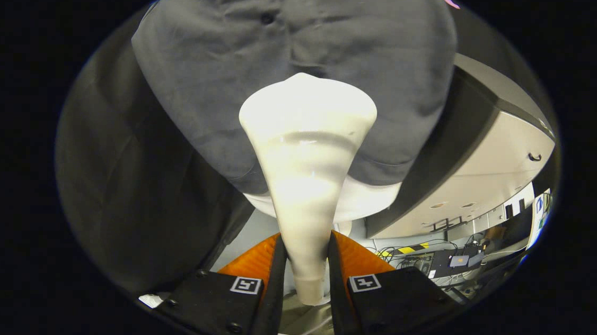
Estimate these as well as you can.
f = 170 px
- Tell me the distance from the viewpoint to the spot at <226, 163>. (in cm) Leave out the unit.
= 30
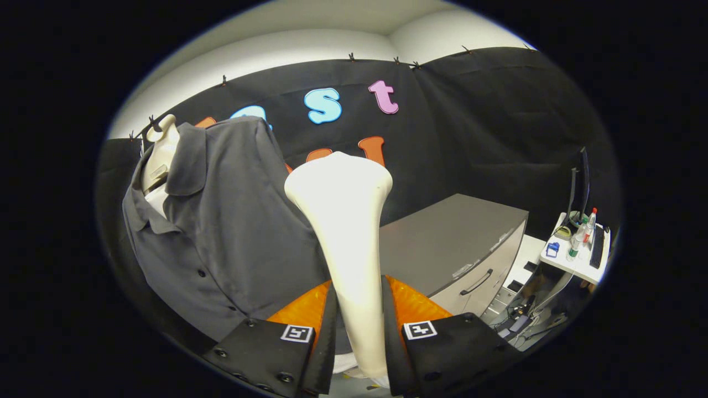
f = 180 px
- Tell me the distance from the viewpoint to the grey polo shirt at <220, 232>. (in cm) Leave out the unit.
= 22
